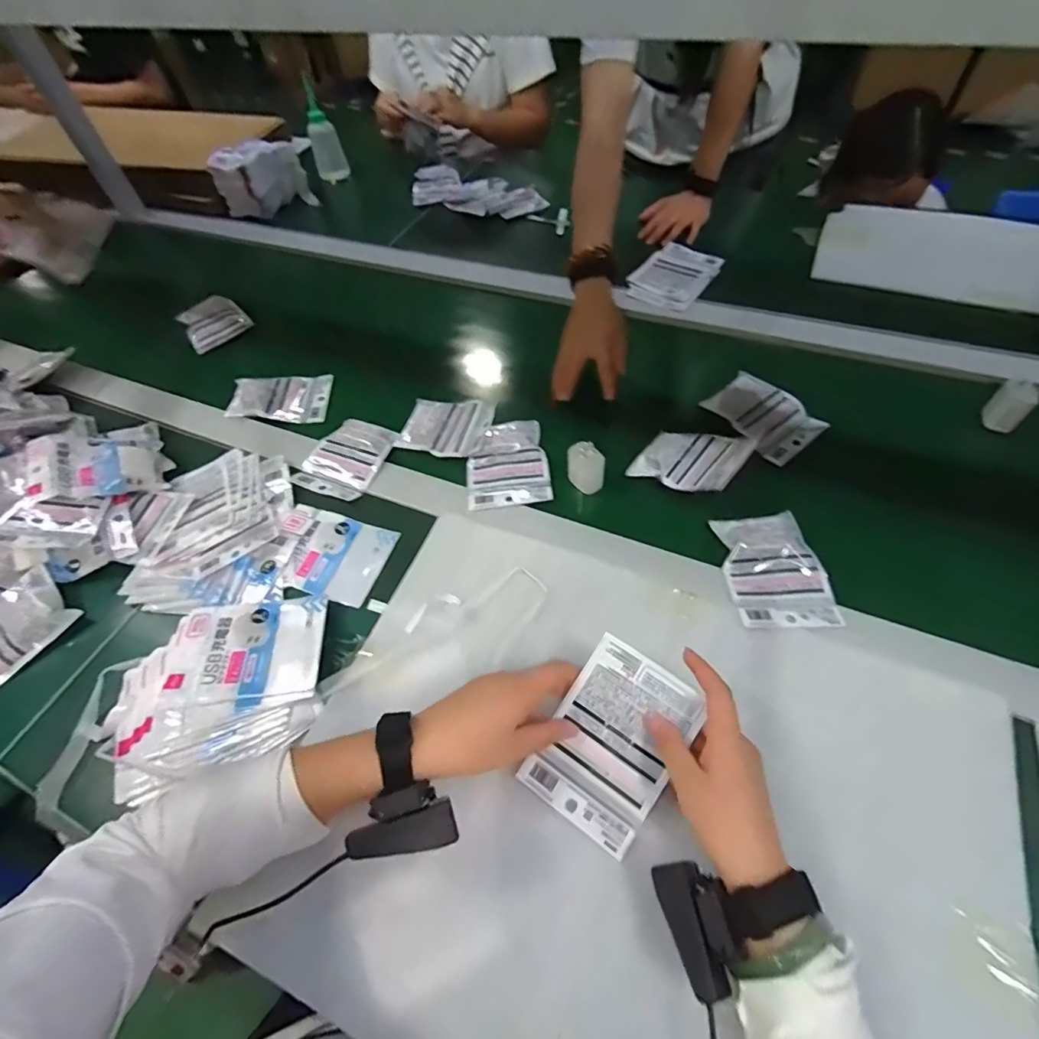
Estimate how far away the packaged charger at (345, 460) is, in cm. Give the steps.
Endpoints: (370, 423), (320, 494)
Actual span ~ 11.1 cm
Span in the image = sqrt((370 - 320)**2 + (494 - 423)**2) = 87 px
Focal length ~ 520 px
Depth = focal length * actual span / span in the image = 520 * 11.1 / 87 = 66.3 cm
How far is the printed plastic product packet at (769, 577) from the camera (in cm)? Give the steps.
Endpoints: (709, 521), (842, 626)
Actual span ~ 17.2 cm
Span in the image = sqrt((842 - 709)**2 + (626 - 521)**2) = 169 px
Depth = focal length * actual span / span in the image = 520 * 17.2 / 169 = 52.9 cm
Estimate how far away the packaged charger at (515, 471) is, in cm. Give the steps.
Endpoints: (509, 422), (509, 506)
Actual span ~ 10.3 cm
Span in the image = 506 - 422 = 84 px
Depth = focal length * actual span / span in the image = 520 * 10.3 / 84 = 63.8 cm
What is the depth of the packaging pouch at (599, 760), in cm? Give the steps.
Endpoints: (662, 667), (566, 819)
Actual span ~ 14.3 cm
Span in the image = sqrt((662 - 566)**2 + (819 - 667)**2) = 180 px
Depth = focal length * actual span / span in the image = 520 * 14.3 / 180 = 41.3 cm
